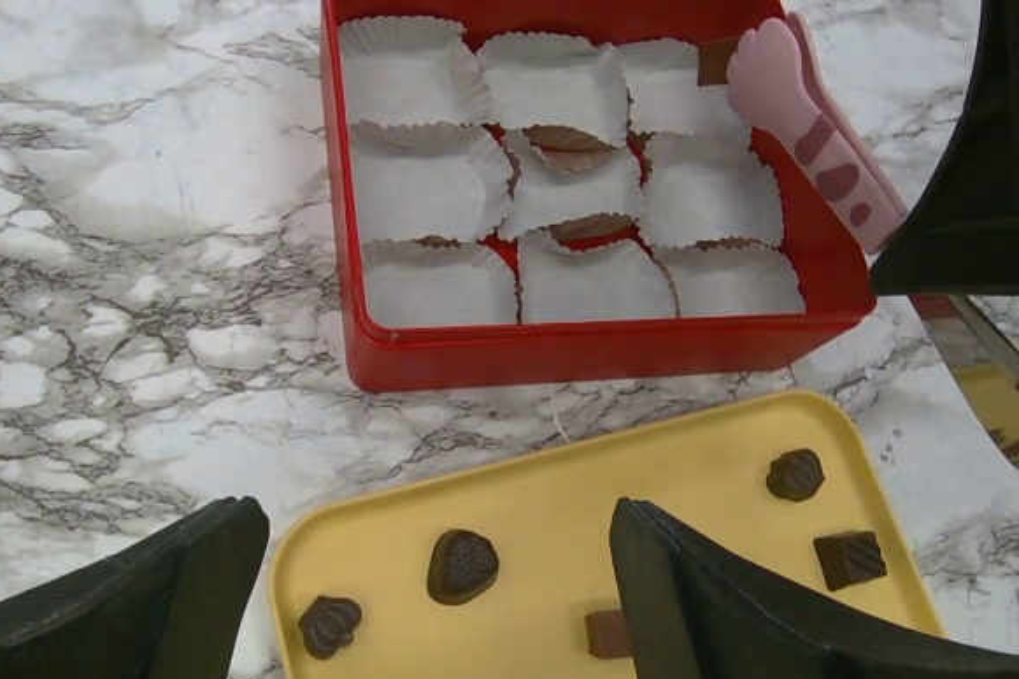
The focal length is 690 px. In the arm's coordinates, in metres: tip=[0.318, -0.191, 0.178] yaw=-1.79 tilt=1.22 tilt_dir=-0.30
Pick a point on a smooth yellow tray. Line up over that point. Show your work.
Smooth yellow tray: pixel (498, 665)
Where the gripper would land: (369, 592)
Offset right in the picture ≈ 0.058 m
Offset up in the picture ≈ -0.030 m
Picture right, in the arm's axes = (cos(yaw), sin(yaw)) = (cos(-1.79), sin(-1.79)) = (-0.217, -0.976)
Picture up, in the arm's axes = (-sin(yaw), cos(yaw)) = (0.976, -0.217)
Move = offset right × picture right + offset up × picture up = 0.058 × (-0.217, -0.976) + (-0.030) × (0.976, -0.217) = (-0.042, -0.050) m
Goal = tip + move = (0.318, -0.191) + (-0.042, -0.050) = (0.276, -0.241) m
Length of the move = √((-0.042)² + (-0.050)²) = 0.065 m
Lined up before moving (within 0.02 m)? 0.065 ≥ 0.02, so no
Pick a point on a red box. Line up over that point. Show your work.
Red box: pixel (425, 358)
Where the gripper would land: (369, 592)
Offset right in the picture ≈ 0.016 m
Offset up in the picture ≈ 0.093 m
Picture right, in the arm's axes = (cos(yaw), sin(yaw)) = (cos(-1.79), sin(-1.79)) = (-0.217, -0.976)
Picture up, in the arm's axes = (-sin(yaw), cos(yaw)) = (0.976, -0.217)
Move = offset right × picture right + offset up × picture up = 0.016 × (-0.217, -0.976) + 0.093 × (0.976, -0.217) = (0.087, -0.036) m
Goal = tip + move = (0.318, -0.191) + (0.087, -0.036) = (0.405, -0.227) m
Length of the move = √(0.087² + (-0.036)²) = 0.094 m
Lined up before moving (within 0.02 m)? 0.094 ≥ 0.02, so no
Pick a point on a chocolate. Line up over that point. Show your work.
Chocolate: pixel (463, 560)
Where the gripper would land: (369, 592)
Offset right in the picture ≈ 0.039 m
Offset up in the picture ≈ 0.013 m
Picture right, in the arm's axes = (cos(yaw), sin(yaw)) = (cos(-1.79), sin(-1.79)) = (-0.217, -0.976)
Picture up, in the arm's axes = (-sin(yaw), cos(yaw)) = (0.976, -0.217)
Move = offset right × picture right + offset up × picture up = 0.039 × (-0.217, -0.976) + 0.013 × (0.976, -0.217) = (0.004, -0.041) m
Goal = tip + move = (0.318, -0.191) + (0.004, -0.041) = (0.322, -0.232) m
Length of the move = √(0.004² + (-0.041)²) = 0.041 m
Lined up before moving (within 0.02 m)? 0.041 ≥ 0.02, so no
